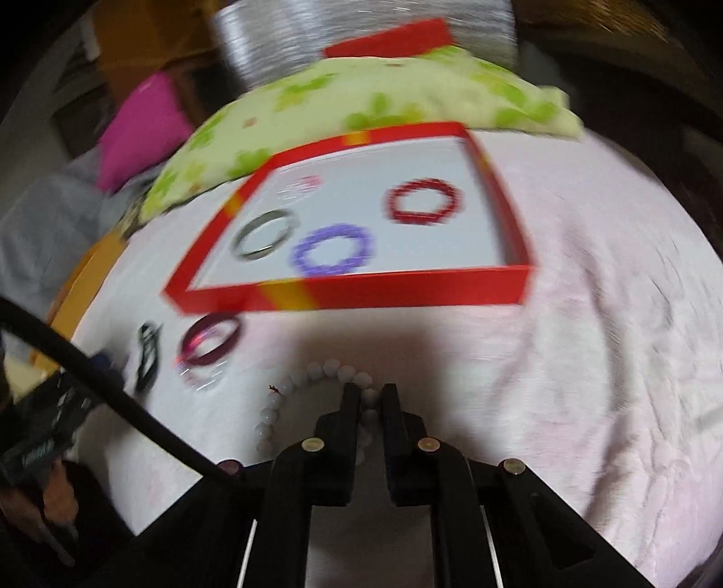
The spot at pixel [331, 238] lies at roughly 8.2 inches from the camera.
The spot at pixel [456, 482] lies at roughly 2.4 inches from the camera.
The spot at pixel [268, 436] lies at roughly 5.2 inches from the camera.
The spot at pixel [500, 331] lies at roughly 5.4 inches from the camera.
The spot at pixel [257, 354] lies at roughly 6.5 inches from the camera.
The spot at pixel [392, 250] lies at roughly 7.3 inches from the camera.
